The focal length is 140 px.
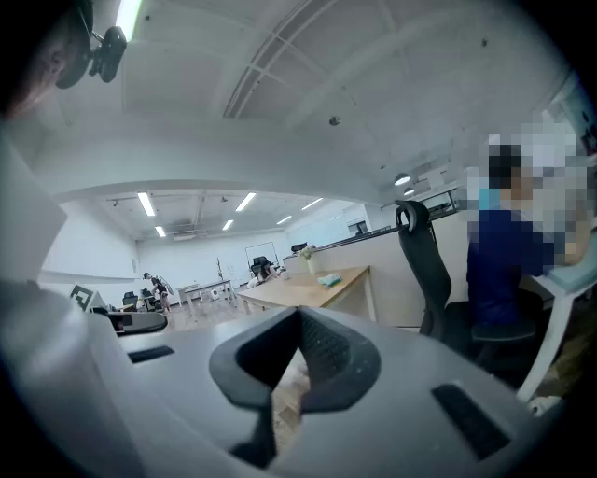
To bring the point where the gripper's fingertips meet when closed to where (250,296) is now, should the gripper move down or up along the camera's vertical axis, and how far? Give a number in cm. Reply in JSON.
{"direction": "down", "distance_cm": 48.3}

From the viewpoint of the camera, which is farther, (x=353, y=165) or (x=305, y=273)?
(x=353, y=165)

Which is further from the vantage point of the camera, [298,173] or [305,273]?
[298,173]

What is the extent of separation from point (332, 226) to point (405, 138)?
152.91 inches

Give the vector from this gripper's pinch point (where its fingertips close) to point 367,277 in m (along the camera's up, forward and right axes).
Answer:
(-0.309, 1.028, 0.608)

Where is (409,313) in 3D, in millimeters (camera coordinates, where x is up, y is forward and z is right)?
(-655, 929, 943)

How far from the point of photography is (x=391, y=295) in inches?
40.85

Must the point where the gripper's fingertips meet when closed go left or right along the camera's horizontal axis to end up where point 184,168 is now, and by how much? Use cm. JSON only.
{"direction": "left", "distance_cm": 135.0}

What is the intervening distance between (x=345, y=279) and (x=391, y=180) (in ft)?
19.81

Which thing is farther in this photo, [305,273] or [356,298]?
[305,273]

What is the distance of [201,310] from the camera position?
349.4 centimetres

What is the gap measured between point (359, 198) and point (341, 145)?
178.8 cm

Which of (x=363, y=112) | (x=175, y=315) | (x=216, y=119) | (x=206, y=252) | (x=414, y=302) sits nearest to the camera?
(x=414, y=302)

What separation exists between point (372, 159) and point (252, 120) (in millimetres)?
3673

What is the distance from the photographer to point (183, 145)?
1304mm

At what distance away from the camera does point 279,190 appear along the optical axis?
2413 millimetres

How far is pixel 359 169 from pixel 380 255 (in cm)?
429.2

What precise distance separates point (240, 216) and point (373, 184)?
18.527ft

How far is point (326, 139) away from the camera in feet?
9.82

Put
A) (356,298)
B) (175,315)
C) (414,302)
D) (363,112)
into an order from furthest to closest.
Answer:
(175,315) > (363,112) > (356,298) > (414,302)

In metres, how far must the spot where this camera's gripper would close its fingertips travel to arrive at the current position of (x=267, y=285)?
1.55

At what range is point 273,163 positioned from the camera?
2228 millimetres

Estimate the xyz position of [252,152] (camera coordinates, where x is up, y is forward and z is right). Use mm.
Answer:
(1329, 1981, -730)

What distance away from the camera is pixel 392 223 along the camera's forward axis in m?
5.80

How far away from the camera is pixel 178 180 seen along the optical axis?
50.05 inches

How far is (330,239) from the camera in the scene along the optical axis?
5441mm

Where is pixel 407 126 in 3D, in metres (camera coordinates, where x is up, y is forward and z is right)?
(2.848, 2.532, 2.814)
